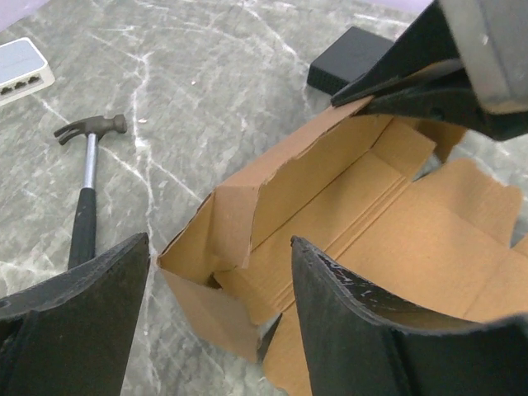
Q1. The cardboard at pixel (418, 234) sideways from the fingers: how far?
1: 15.3cm to the left 2: 15.3cm to the right
A1. 2

Q2. Distance from the jaw tips to the cardboard along the approach axis?
1: 16.4cm 2: 7.9cm
A2. 2

